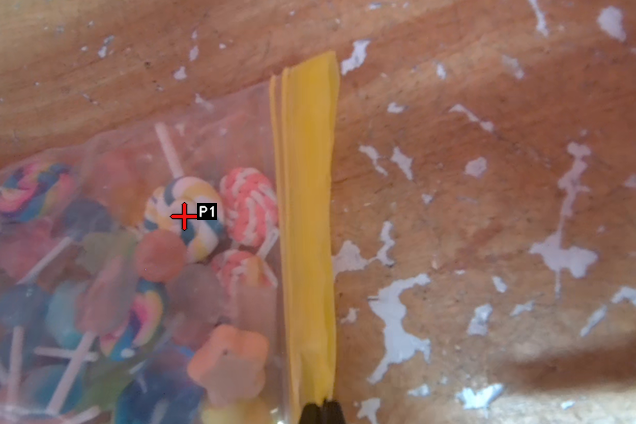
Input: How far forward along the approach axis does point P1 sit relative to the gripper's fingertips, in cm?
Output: I'd say 4.0cm.
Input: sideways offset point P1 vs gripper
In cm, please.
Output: Close to 4.3cm left.
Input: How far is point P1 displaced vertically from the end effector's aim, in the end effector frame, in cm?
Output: Approximately 3.9cm up.
